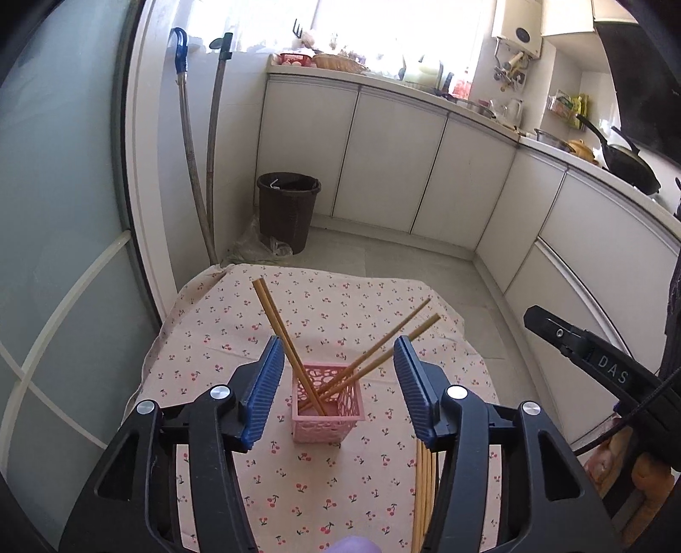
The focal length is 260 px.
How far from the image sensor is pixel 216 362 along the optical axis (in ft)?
1.206

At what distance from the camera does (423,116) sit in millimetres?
937

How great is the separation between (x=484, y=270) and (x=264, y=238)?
109.2 cm

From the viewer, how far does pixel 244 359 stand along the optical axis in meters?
0.385

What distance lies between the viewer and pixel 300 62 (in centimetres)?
87.2

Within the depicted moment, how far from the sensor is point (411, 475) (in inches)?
10.93

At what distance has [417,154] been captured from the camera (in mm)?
1046

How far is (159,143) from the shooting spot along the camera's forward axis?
396mm

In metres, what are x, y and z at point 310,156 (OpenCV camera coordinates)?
(-0.134, -0.541, 1.077)

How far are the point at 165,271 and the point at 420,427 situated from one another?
47.8 centimetres

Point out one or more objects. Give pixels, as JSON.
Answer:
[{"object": "pink basket", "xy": [331, 408]}]

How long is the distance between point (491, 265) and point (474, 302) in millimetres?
233

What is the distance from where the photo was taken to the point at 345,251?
1.205 meters

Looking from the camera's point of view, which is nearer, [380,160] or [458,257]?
[380,160]

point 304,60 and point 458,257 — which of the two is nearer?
point 304,60

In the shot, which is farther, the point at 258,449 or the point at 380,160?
the point at 380,160

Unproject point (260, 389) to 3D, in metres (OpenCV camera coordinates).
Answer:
(-0.028, 0.039, 0.084)

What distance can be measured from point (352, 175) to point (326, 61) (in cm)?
58.0
